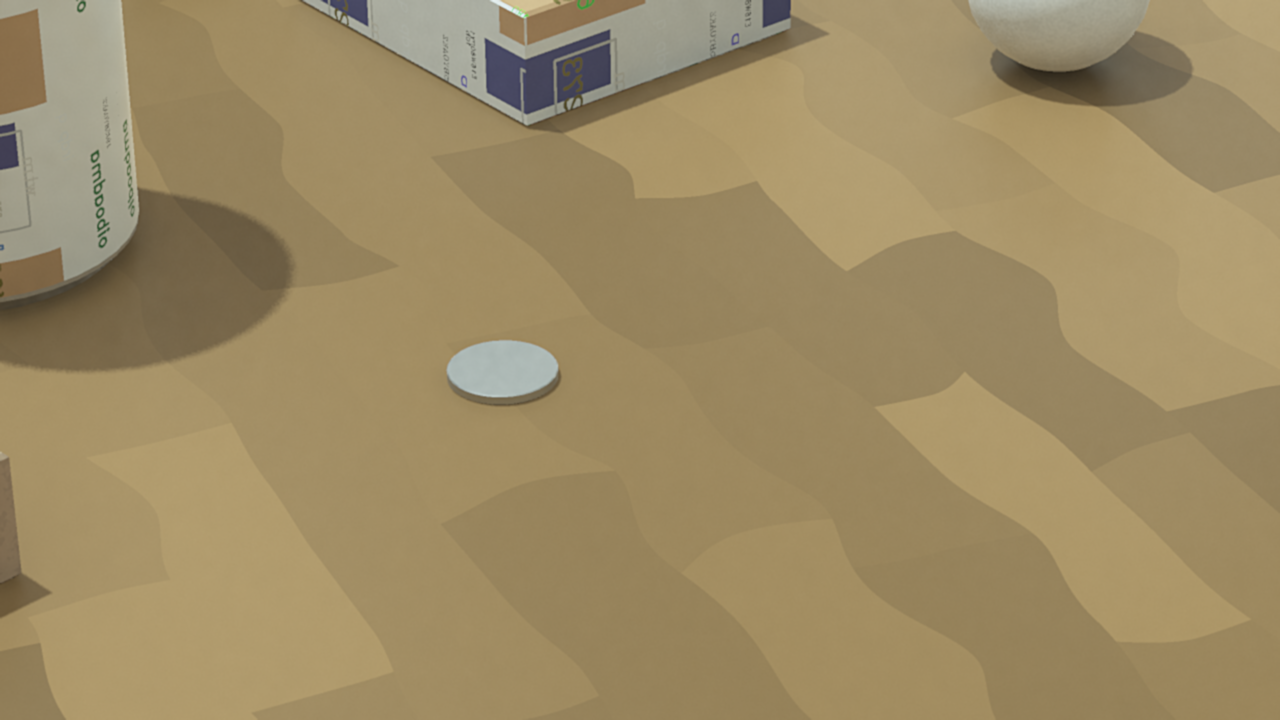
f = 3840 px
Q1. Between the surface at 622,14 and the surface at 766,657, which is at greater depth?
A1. surface at 622,14

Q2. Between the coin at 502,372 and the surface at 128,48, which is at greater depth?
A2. surface at 128,48

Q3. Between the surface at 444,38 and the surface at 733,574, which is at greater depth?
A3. surface at 444,38

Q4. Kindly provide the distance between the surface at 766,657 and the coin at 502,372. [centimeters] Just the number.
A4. 10.2

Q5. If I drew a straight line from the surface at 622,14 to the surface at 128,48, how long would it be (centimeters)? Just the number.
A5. 11.2

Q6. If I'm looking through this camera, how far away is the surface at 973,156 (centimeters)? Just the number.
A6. 79.1

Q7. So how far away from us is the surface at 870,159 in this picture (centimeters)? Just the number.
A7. 79.0

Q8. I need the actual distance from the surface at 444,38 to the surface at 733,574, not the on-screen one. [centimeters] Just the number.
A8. 20.0

